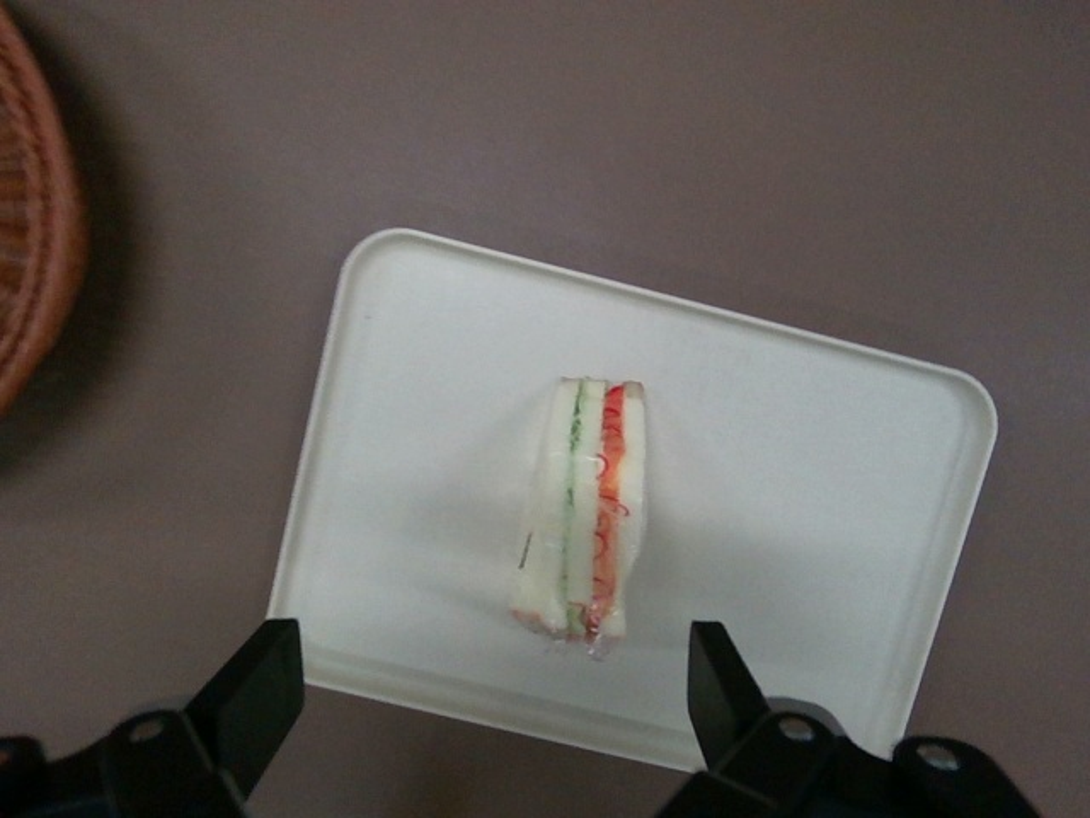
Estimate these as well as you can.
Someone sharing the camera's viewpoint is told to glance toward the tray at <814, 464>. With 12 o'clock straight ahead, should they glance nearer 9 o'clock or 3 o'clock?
3 o'clock
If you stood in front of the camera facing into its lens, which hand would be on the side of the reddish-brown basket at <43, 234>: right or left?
right
